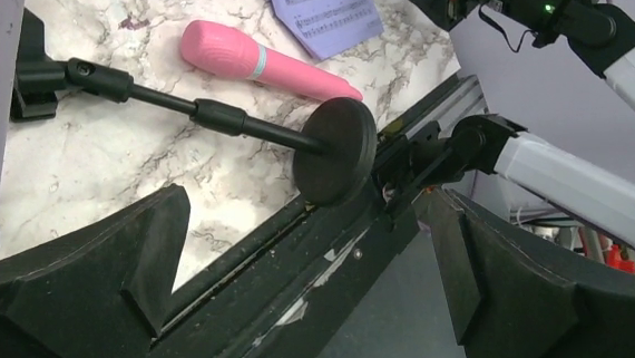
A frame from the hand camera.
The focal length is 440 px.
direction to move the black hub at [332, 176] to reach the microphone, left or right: left
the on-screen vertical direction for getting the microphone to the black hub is down
